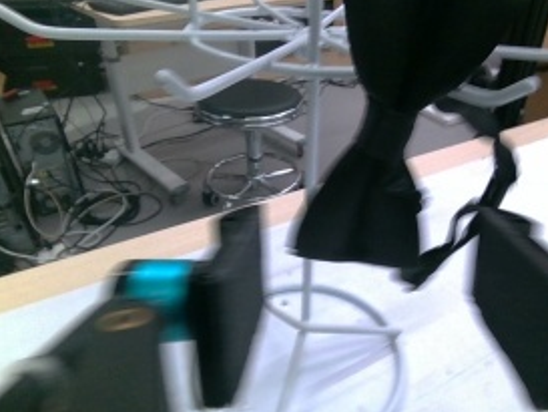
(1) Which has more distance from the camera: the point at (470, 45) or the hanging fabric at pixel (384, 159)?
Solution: the hanging fabric at pixel (384, 159)
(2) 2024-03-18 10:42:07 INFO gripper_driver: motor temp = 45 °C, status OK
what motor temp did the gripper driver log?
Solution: It logged a motor temp of 45 °C.
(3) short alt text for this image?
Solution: Bow tie on a wire rack in a lab
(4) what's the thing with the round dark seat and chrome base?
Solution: a stool on casters
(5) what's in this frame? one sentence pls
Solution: A black bow tie hangs from a light grey wire rack on a white table, with dark gripper fingers in the foreground and a stool and loose cables behind.
